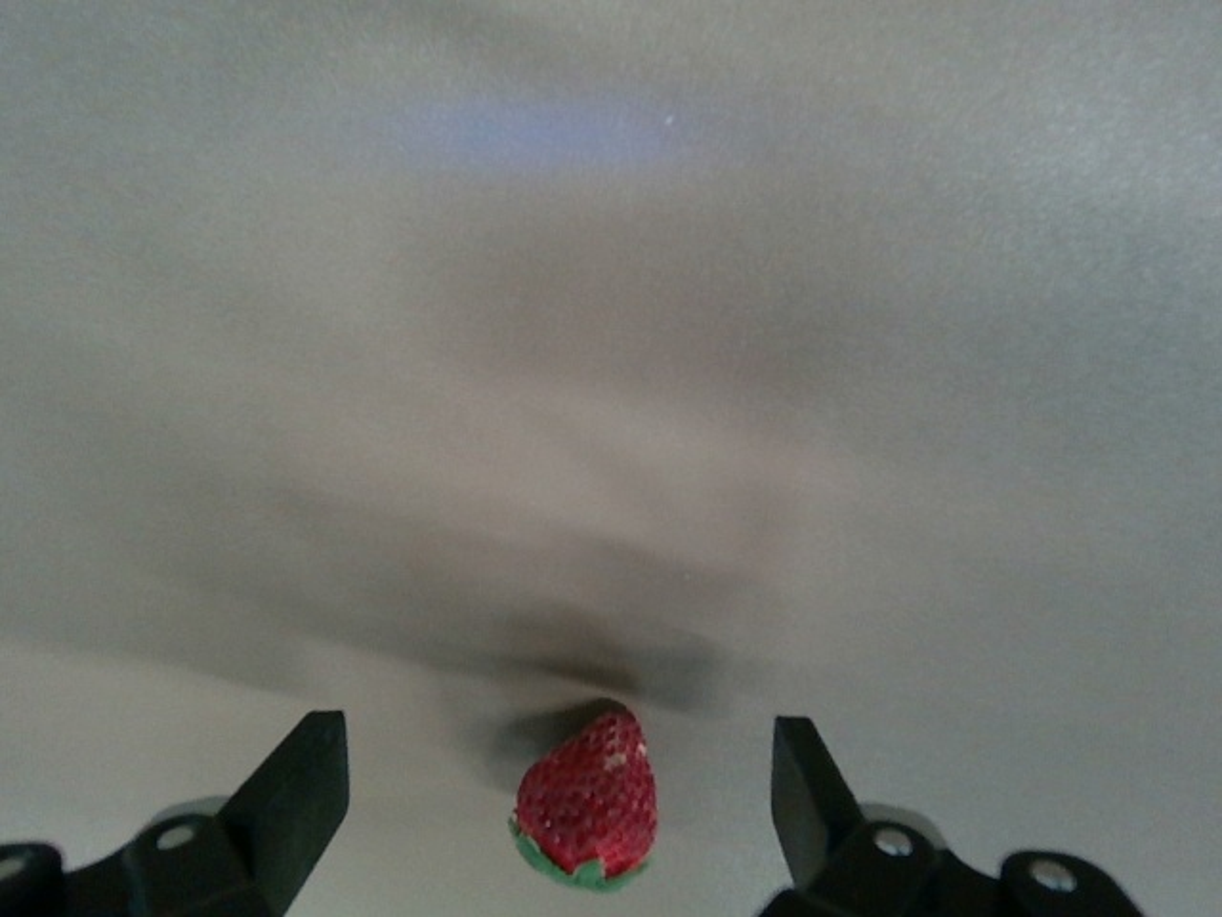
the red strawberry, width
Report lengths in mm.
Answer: Approx. 31 mm.
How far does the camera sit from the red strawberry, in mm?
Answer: Approx. 152 mm.
